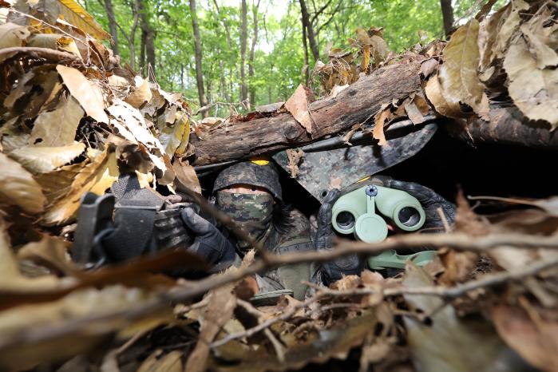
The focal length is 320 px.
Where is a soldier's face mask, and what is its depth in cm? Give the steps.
Position in the image: (247, 212)
Edge pixels: (217, 191), (268, 227)
Size in the image = √((268 - 217)² + (227 - 191)²) = 62 px
Physical size ≈ 16.9 cm
Depth = focal length · physical size / size in the image = 320 · 16.9 / 62 = 87.2 cm
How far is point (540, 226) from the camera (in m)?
0.351
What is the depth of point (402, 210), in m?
0.754
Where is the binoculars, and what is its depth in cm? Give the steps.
Position in the image: (366, 216)
Edge pixels: (332, 215), (423, 210)
Size in the image = √((423 - 332)² + (215 - 210)²) = 91 px
Physical size ≈ 21.8 cm
Depth = focal length · physical size / size in the image = 320 · 21.8 / 91 = 76.7 cm
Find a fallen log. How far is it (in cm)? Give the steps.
Position in the image: (320, 113)
Edge pixels: (191, 163), (419, 78)
Size in the image = √((419 - 191)² + (163 - 78)²) = 243 px
Physical size ≈ 67.6 cm
Depth = focal length · physical size / size in the image = 320 · 67.6 / 243 = 89.0 cm
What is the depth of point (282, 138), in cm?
90.1
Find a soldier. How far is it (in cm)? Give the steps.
Position in the image: (260, 222)
Edge pixels: (220, 172), (305, 292)
Size in the image = √((305 - 220)² + (292 - 172)²) = 147 px
Physical size ≈ 41.1 cm
Depth = focal length · physical size / size in the image = 320 · 41.1 / 147 = 89.5 cm
